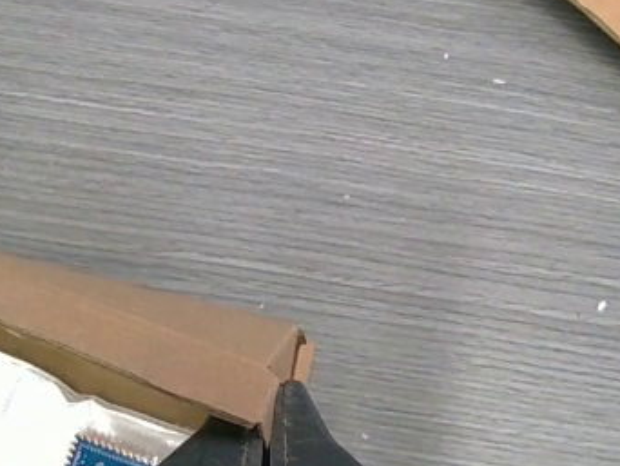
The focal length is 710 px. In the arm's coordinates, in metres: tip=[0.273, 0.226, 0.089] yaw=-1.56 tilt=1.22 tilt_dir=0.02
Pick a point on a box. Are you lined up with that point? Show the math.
Box: at (182, 359)
Spot straight below the gripper: (276, 449)
Offset right in the picture: about -0.011 m
Offset up in the picture: about -0.005 m, after correcting for the viewing angle (in raw pixels, the point is above the landing spot)
Picture right, in the arm's axes = (cos(yaw), sin(yaw)) = (cos(-1.56), sin(-1.56)) = (0.011, -1.000)
Picture up, in the arm's axes = (-sin(yaw), cos(yaw)) = (1.000, 0.011)
Move = offset right * picture right + offset up * picture up = -0.011 * (0.011, -1.000) + (-0.005) * (1.000, 0.011) = (-0.005, 0.011) m
New position = tip + move = (0.273, 0.226) + (-0.005, 0.011) = (0.268, 0.237) m
Length of the move = sqrt((-0.005)^2 + 0.011^2) = 0.012 m
Lined up (within 0.02 m)? 0.012 < 0.02, so yes
